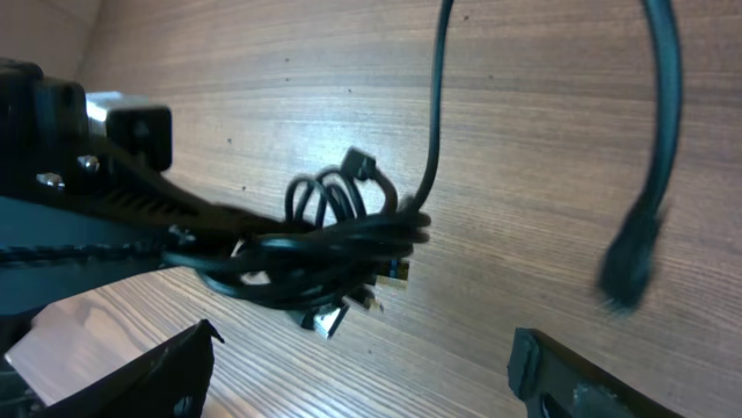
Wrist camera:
Question: camera to the plug at column 624, row 279 distance pls
[meters]
Answer: 0.270 m.

Question: How long is the plug at column 624, row 279 in reality (meters)?
Answer: 0.074 m.

